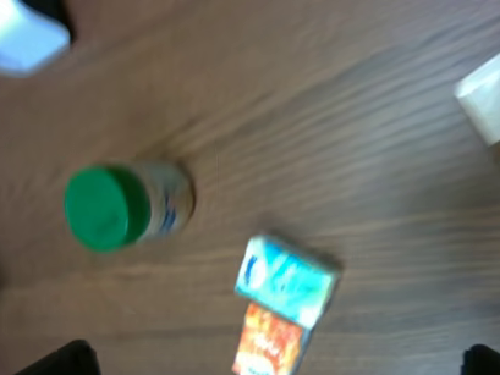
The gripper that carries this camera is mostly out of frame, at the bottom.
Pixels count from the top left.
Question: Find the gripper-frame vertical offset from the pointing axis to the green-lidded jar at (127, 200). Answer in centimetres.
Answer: down by 3.6

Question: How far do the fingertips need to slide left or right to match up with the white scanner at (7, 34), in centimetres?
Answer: left by 24.6

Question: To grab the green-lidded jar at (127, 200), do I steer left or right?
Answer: left

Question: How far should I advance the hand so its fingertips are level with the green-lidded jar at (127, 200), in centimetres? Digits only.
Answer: 19.2

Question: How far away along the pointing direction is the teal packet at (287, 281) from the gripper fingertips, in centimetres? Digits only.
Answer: 18.9

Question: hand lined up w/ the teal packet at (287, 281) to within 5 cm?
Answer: no

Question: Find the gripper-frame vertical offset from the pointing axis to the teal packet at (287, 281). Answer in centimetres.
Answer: down by 10.2

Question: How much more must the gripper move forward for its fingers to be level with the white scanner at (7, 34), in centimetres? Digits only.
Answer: 30.3

